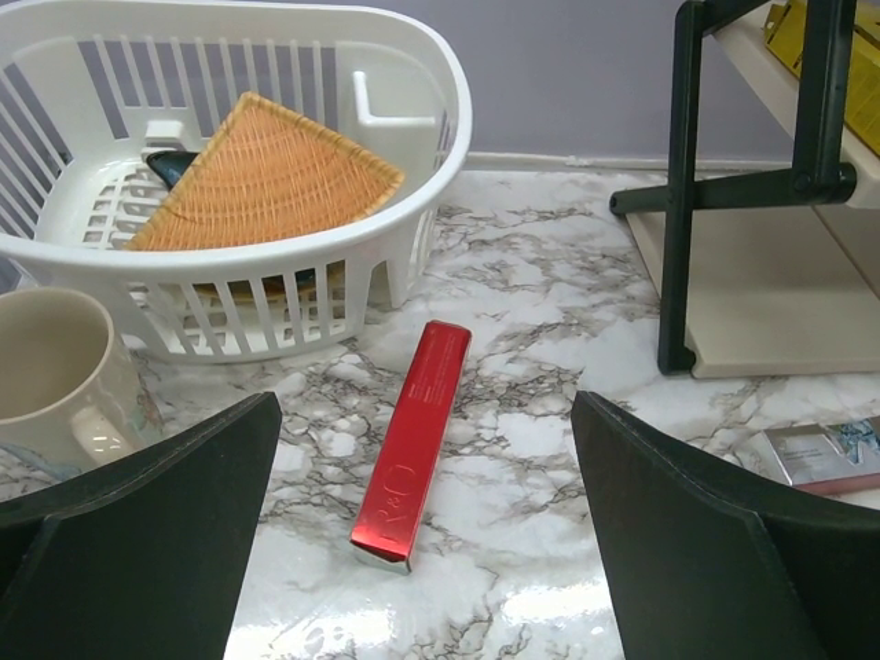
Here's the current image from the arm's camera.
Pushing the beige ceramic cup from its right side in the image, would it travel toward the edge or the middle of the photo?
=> the edge
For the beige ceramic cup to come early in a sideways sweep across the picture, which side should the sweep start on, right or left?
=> left
